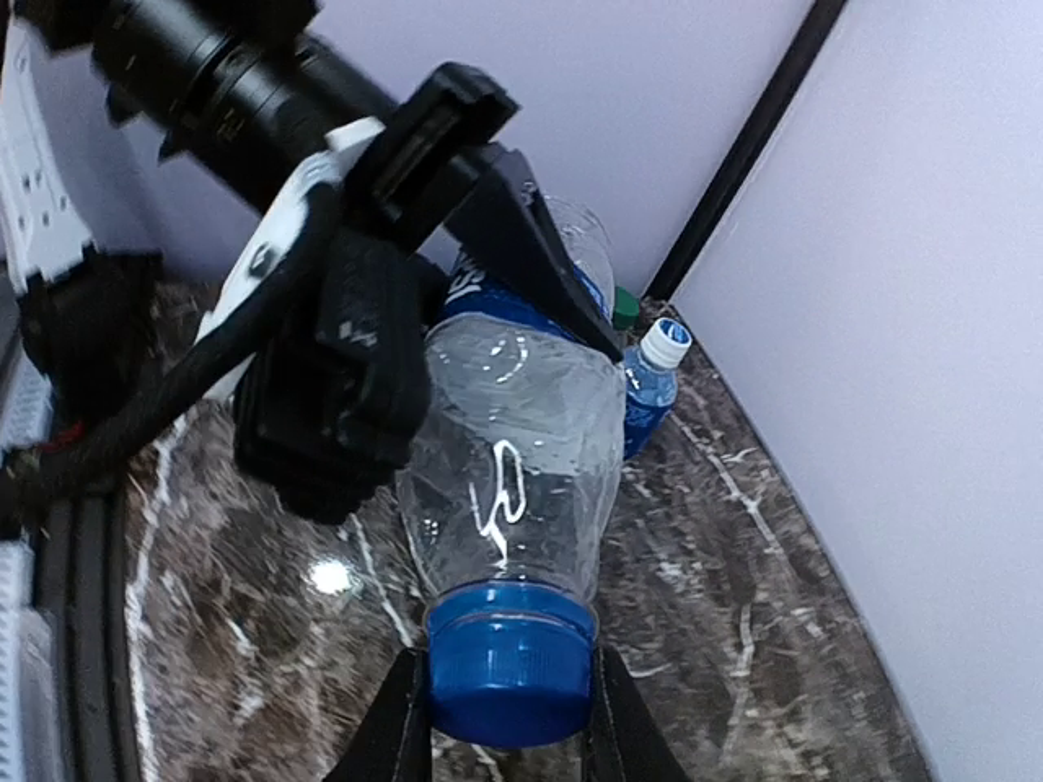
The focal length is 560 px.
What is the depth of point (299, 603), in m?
0.365
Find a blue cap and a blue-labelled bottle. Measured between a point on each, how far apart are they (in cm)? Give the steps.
Blue cap: at (512, 642), depth ~ 8.5 cm
Blue-labelled bottle: at (509, 484), depth ~ 10.8 cm
Offset in the image plane ~ 2.3 cm
Depth offset = 10.8 - 8.5 = 2.3 cm
Distance = sqrt(offset in the image plane**2 + depth offset**2) = sqrt(2.3**2 + 2.3**2) = 3.3 cm
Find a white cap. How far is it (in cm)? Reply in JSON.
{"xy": [668, 341], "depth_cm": 36.7}
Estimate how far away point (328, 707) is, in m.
0.323
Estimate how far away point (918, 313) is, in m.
0.499
